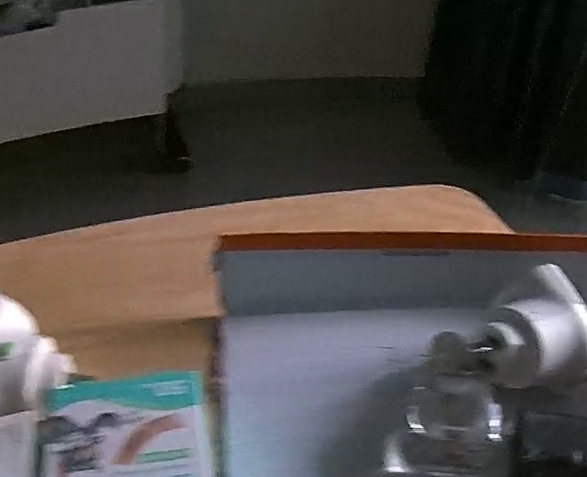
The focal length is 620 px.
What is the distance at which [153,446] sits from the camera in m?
0.22

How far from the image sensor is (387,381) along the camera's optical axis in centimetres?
29.0

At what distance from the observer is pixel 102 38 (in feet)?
3.36

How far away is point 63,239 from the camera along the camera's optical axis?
404 mm

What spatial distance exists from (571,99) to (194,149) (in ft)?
2.65

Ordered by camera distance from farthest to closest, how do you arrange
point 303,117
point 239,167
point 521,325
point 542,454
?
point 303,117 → point 239,167 → point 521,325 → point 542,454

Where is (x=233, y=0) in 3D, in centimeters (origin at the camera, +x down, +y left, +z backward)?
(-58.9, 16.8, -145.3)

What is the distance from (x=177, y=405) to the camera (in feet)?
0.79

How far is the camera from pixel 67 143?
1.42 m

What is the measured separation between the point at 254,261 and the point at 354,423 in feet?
0.33

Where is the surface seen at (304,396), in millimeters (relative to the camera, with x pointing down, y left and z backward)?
(72, -5, -281)

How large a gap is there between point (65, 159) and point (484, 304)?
1218 mm

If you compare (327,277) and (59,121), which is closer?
(327,277)

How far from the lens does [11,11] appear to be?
3.254ft

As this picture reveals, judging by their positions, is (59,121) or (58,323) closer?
(58,323)

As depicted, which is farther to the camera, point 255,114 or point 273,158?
point 255,114

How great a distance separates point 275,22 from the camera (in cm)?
151.6

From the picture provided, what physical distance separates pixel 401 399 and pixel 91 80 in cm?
95.8

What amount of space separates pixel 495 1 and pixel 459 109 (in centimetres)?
27.9

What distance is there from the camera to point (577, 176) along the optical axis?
1.21 m

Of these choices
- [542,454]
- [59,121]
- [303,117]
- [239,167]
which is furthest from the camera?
[303,117]

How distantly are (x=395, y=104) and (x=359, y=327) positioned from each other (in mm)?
1403

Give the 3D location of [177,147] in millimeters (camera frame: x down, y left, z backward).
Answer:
(-211, 266, -1384)
